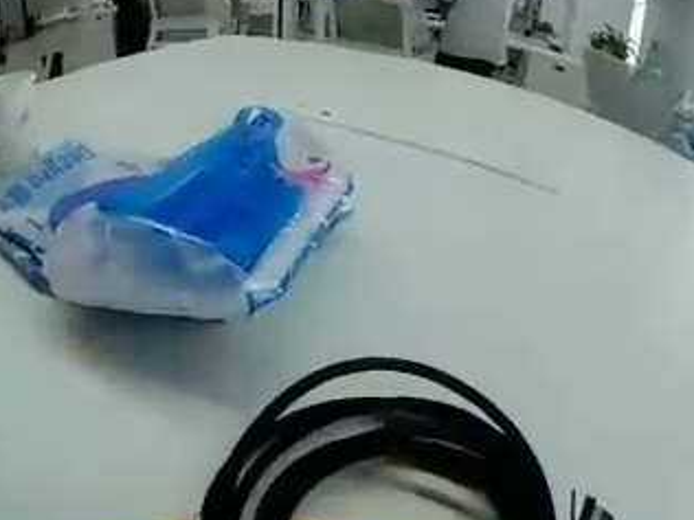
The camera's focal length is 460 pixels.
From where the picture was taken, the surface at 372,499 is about 13.2 cm away.
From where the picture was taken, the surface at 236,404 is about 15.5 cm away.
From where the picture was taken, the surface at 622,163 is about 55.0 cm away.
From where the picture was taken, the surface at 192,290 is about 15.0 cm away.
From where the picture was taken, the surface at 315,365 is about 17.7 cm away.
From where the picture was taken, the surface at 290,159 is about 24.7 cm away.
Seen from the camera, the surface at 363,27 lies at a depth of 230.5 cm.
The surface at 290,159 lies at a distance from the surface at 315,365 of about 12.0 cm.
